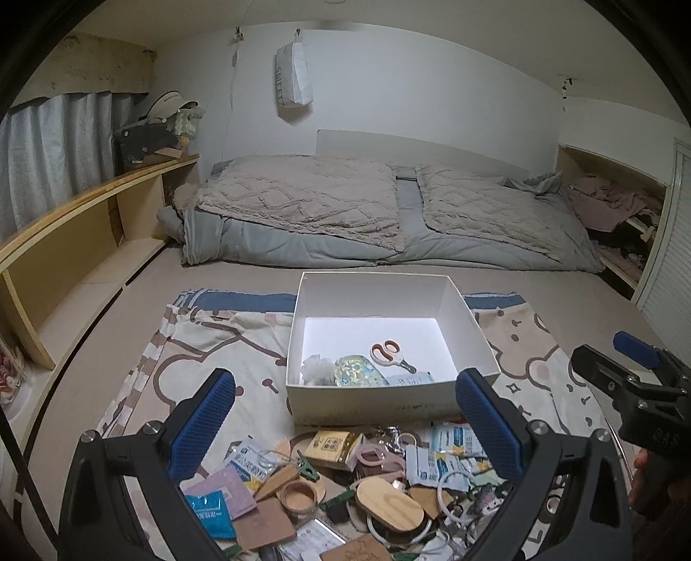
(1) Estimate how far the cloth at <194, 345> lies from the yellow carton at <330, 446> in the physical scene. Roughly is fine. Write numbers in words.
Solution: thirty-three centimetres
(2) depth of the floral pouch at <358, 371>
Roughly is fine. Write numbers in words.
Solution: forty-four centimetres
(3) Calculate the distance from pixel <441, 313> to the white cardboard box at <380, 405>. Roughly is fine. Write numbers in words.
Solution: thirty centimetres
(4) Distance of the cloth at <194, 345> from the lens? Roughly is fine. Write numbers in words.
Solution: forty-six centimetres
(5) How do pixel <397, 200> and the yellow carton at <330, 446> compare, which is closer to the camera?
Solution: the yellow carton at <330, 446>
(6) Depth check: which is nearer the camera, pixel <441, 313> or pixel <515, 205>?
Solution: pixel <441, 313>
